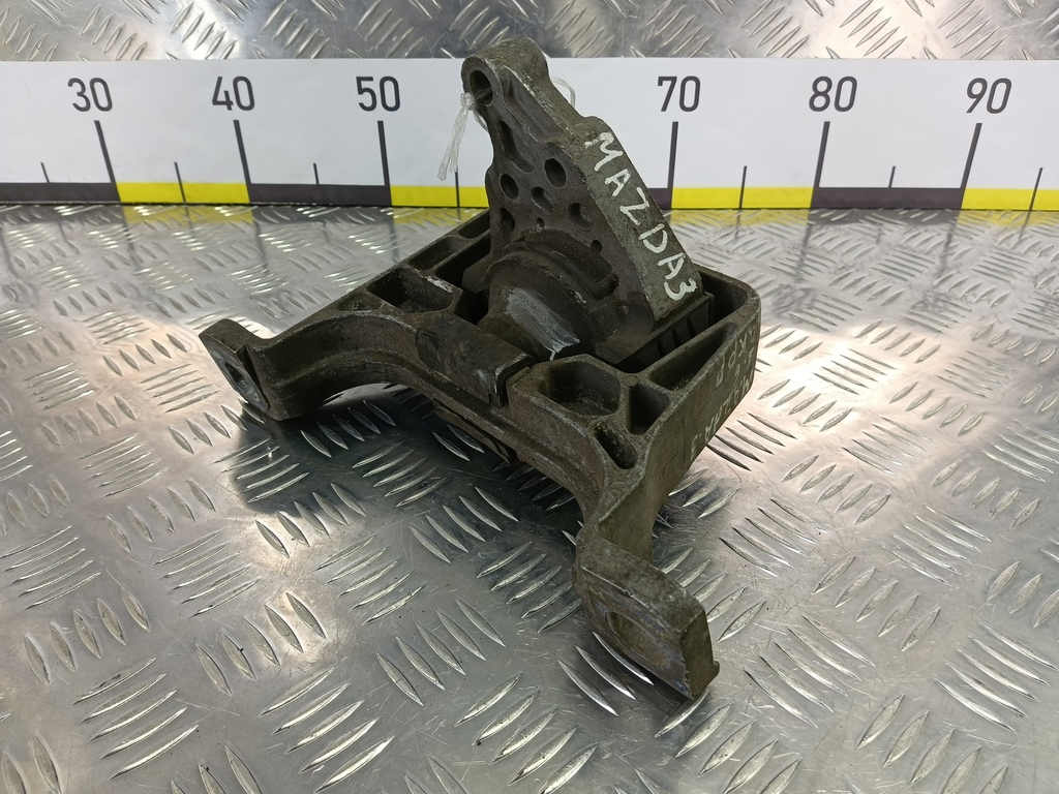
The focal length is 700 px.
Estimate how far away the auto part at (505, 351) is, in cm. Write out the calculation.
Edge pixels: (330, 304), (716, 677)
True span ≈ 20.7 cm
Span in the image = √((716 − 330)² + (677 − 304)²) = 537 px
Depth = focal length × true span ÷ span in the image = 700 × 20.7 ÷ 537 = 27.0 cm
